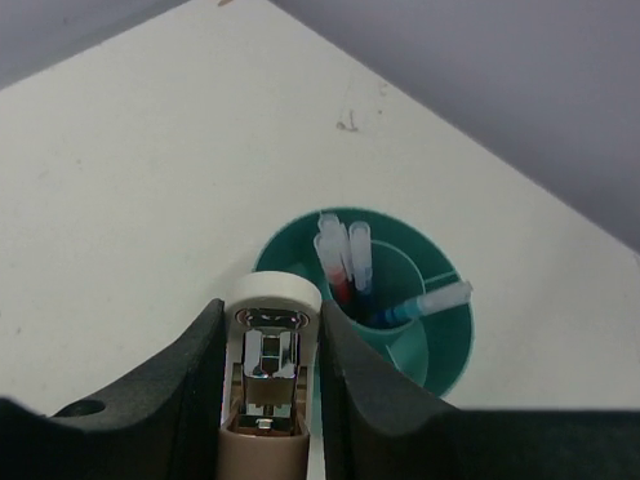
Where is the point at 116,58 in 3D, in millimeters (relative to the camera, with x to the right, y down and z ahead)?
(-214, -191, 522)

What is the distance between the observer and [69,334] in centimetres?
36.0

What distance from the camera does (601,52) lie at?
485mm

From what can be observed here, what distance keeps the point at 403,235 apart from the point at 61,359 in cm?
26.3

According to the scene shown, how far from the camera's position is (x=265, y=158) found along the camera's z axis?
0.493 m

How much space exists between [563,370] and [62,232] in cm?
43.8

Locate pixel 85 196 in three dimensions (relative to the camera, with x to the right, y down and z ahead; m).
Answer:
(-0.203, -0.037, 0.426)

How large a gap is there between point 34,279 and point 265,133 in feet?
0.831

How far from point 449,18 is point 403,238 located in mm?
310

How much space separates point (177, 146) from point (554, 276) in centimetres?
38.3

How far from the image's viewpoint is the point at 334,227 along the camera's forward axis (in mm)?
273

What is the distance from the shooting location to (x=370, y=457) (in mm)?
63

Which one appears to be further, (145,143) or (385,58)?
(385,58)

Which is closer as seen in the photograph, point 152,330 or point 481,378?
point 152,330

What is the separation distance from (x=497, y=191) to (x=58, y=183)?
0.428 m

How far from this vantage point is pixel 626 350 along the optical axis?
1.517ft

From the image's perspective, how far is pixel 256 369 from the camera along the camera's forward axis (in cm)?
12.4

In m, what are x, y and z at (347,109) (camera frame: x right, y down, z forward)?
(0.030, -0.143, 0.557)

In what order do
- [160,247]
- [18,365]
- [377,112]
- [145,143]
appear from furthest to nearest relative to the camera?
[377,112]
[145,143]
[160,247]
[18,365]

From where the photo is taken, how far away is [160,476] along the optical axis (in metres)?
0.072

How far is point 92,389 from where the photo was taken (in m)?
0.344

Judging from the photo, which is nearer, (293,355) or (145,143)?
(293,355)

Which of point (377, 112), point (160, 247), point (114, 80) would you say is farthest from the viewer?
point (377, 112)
